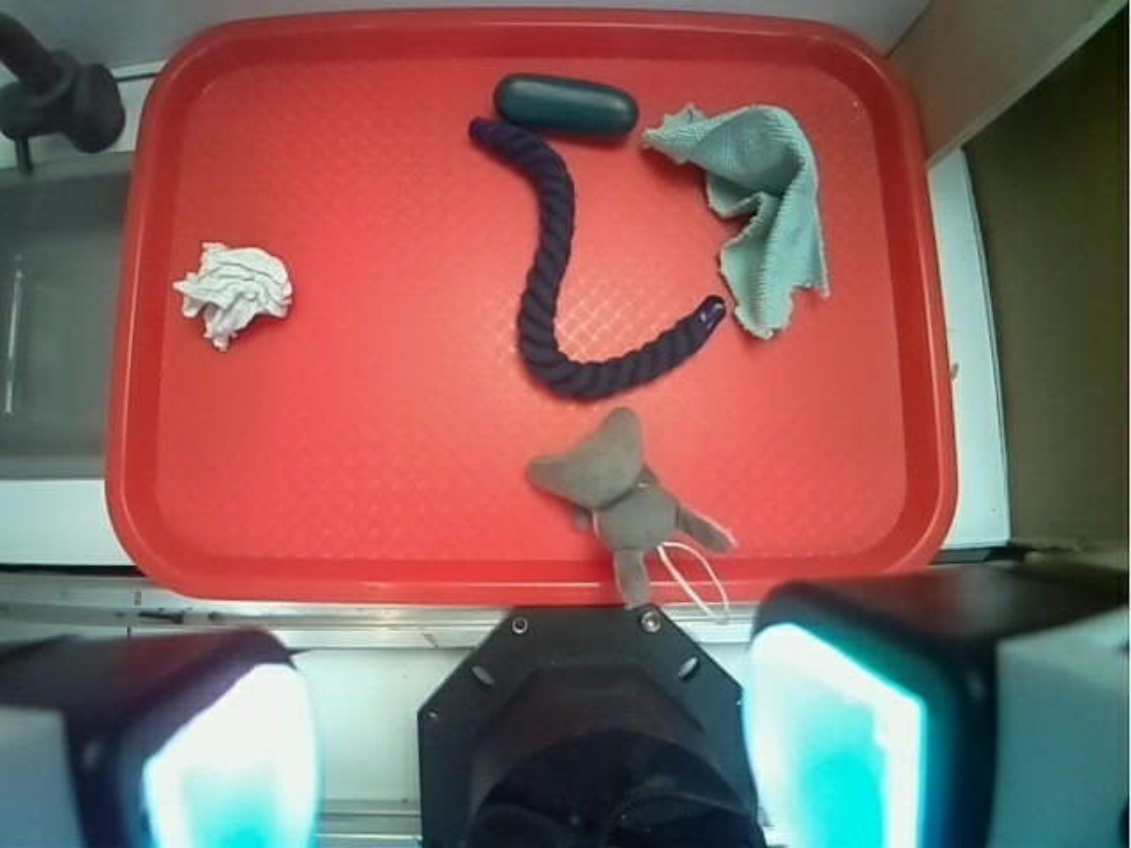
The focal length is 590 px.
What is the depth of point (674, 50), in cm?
28.5
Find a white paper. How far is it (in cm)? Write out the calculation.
Position in the image: (234, 294)
Edge pixels: (203, 317), (271, 255)
Size in pixels = √((271 - 203)² + (317 - 255)²) = 92 px
Real size ≈ 4.4 cm
Depth = focal length × real size / size in pixels = 590 × 4.4 / 92 = 28.2 cm
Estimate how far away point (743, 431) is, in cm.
27.7
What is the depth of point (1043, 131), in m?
0.25
